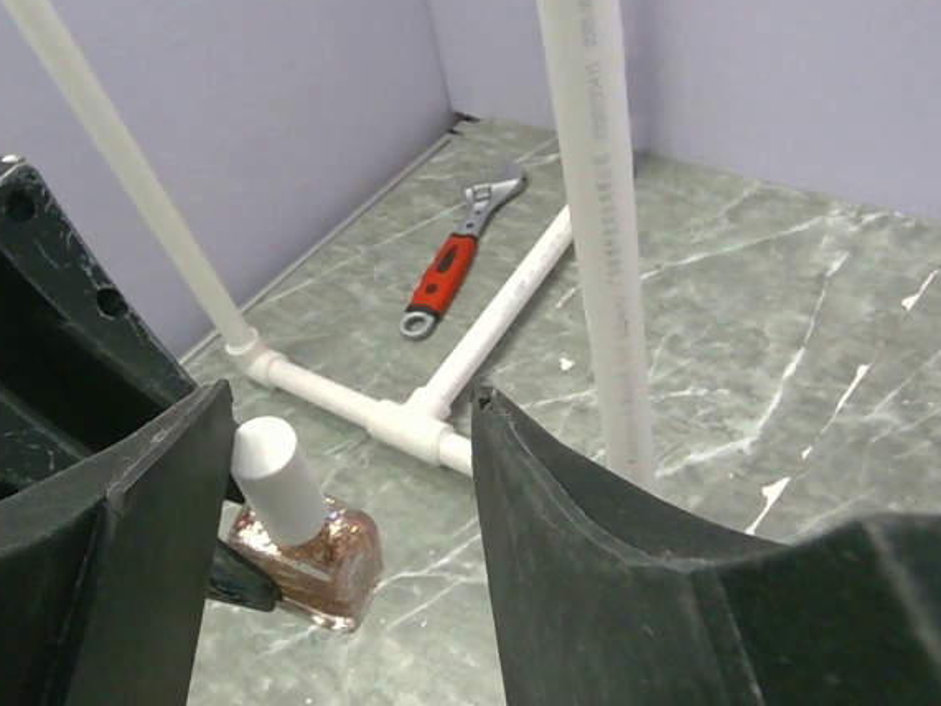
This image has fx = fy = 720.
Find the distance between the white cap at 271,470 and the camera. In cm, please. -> about 14.7 centimetres
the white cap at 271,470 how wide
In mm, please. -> about 15 millimetres
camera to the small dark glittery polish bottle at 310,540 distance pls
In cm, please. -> about 16.6 centimetres
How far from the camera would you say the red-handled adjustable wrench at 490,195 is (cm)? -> about 75.9 centimetres
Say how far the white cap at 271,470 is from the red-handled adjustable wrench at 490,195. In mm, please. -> about 647 millimetres
